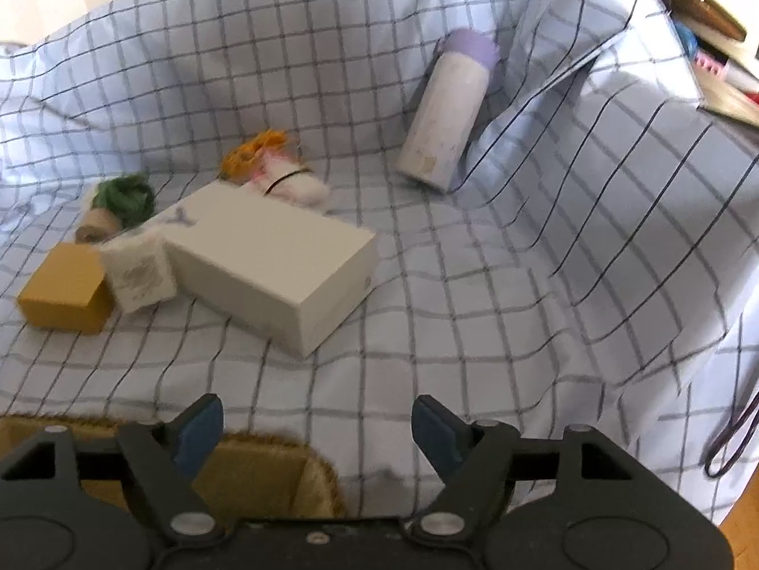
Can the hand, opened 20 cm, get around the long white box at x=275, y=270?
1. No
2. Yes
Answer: 2. Yes
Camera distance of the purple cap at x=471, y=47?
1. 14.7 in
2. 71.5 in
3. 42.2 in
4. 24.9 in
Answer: 1. 14.7 in
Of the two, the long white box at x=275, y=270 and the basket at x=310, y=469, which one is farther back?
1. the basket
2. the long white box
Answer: 2. the long white box
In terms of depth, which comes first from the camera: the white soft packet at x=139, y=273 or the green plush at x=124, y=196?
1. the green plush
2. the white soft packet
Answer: 2. the white soft packet
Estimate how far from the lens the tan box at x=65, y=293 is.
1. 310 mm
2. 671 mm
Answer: 1. 310 mm
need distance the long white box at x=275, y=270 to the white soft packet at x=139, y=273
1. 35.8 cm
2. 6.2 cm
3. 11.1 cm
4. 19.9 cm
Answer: 3. 11.1 cm
